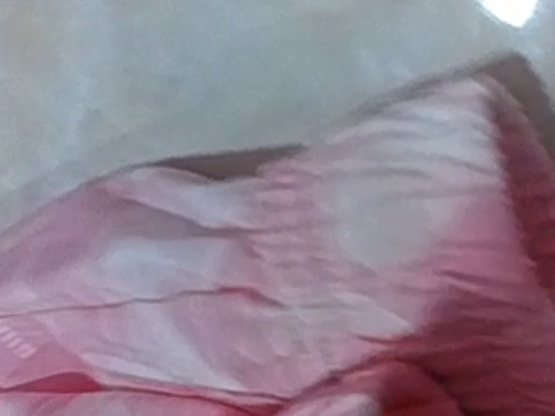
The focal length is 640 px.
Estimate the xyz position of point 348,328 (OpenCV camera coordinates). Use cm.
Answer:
(1.3, 2.2, 11.4)

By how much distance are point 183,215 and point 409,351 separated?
0.170ft

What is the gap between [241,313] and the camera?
12.7 cm

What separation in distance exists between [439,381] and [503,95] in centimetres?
5.0

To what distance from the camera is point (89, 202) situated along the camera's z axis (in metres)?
0.144

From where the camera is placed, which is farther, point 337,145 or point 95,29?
point 95,29

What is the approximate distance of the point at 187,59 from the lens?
11.9 centimetres

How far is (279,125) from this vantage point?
11.5 cm

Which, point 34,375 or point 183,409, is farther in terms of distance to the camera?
point 34,375

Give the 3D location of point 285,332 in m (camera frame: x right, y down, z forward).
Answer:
(0.001, 0.024, 0.122)

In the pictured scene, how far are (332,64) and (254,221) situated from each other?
33 millimetres

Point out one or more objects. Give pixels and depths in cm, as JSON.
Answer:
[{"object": "pink cloth", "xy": [230, 304], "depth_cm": 12.8}]

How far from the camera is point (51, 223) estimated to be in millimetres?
152

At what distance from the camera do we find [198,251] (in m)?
0.128

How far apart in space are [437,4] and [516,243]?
1.56 inches

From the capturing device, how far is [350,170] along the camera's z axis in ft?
0.351

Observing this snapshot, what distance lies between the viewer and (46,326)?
166mm
